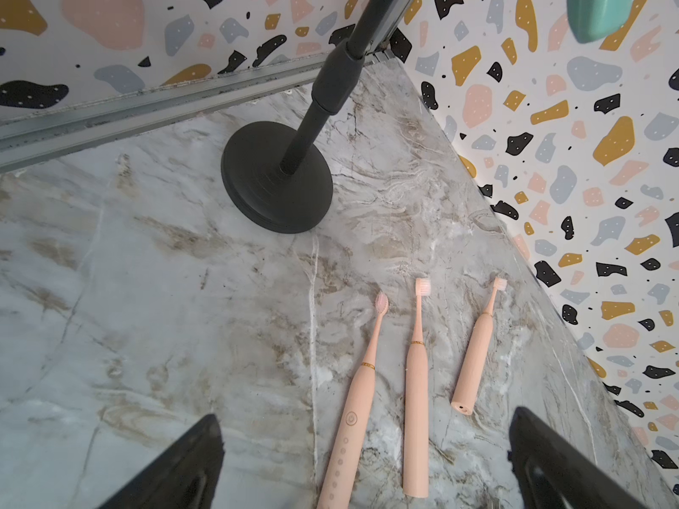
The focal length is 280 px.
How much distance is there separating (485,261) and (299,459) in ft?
1.252

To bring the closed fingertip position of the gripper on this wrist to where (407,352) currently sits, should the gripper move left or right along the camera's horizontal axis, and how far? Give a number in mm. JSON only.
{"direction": "right", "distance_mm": 71}

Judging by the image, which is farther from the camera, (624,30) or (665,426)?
(665,426)

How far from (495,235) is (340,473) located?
43.0 centimetres

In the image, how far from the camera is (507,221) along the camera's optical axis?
54.2 cm

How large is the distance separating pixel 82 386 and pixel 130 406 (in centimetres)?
3.0

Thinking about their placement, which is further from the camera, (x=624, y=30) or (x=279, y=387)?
(x=624, y=30)

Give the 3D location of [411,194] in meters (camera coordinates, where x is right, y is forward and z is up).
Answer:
(0.107, 0.411, 0.081)

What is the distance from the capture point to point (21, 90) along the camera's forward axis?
249mm

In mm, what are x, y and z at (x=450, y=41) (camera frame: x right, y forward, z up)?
(182, 462, 323)

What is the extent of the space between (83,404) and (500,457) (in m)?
0.427

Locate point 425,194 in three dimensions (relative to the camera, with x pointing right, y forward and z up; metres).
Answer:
(0.132, 0.427, 0.084)

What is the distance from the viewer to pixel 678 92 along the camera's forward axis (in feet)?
1.084

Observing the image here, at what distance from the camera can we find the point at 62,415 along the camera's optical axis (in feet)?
0.612

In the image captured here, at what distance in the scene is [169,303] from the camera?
0.231m

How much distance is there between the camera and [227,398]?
228 millimetres

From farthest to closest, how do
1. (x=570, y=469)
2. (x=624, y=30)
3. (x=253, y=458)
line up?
(x=624, y=30)
(x=253, y=458)
(x=570, y=469)

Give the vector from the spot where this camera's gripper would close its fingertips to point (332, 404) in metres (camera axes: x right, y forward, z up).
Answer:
(-0.014, 0.170, -0.077)

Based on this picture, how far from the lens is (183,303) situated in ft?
0.772

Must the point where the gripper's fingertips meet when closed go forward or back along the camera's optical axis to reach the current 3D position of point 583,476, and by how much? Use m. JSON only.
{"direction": "back", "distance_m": 0.035}

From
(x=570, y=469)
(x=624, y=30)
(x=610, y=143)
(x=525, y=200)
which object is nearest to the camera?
(x=570, y=469)

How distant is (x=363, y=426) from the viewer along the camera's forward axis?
24.8 cm

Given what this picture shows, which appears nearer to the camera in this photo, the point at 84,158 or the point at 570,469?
the point at 570,469

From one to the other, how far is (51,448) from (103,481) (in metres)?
0.035

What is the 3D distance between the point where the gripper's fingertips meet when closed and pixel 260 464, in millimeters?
178

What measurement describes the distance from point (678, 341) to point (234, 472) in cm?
71.2

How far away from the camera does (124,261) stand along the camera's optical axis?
0.741 ft
